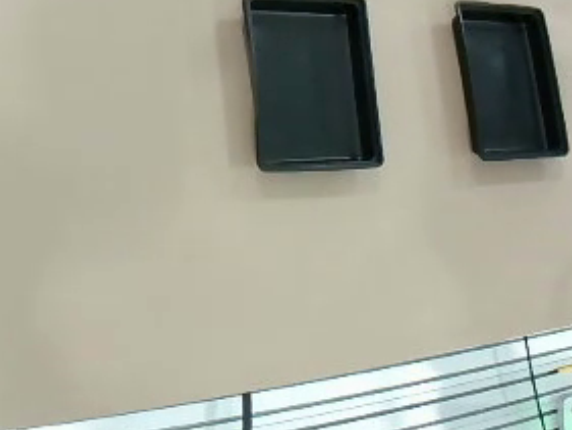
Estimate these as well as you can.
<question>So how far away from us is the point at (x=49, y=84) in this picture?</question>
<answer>Roughly 67.3 cm from the viewpoint.</answer>
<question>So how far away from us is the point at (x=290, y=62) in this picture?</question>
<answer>Roughly 76.5 cm from the viewpoint.</answer>
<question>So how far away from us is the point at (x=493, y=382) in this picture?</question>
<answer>Roughly 98.1 cm from the viewpoint.</answer>
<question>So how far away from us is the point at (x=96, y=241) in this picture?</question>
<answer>Roughly 67.6 cm from the viewpoint.</answer>
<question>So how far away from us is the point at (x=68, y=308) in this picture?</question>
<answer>Roughly 66.0 cm from the viewpoint.</answer>
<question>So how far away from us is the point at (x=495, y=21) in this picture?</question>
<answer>Roughly 87.0 cm from the viewpoint.</answer>
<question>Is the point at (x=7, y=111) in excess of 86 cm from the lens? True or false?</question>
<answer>false</answer>
